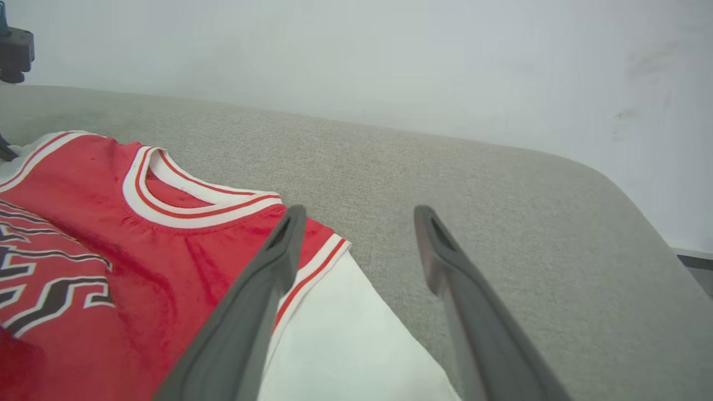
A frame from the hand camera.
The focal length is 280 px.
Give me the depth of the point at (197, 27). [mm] 493 millimeters
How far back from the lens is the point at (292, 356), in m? 0.160 meters
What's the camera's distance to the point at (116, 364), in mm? 123 millimeters
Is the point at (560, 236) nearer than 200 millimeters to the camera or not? No
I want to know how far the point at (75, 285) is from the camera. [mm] 132 millimeters
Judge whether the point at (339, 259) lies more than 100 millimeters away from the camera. Yes
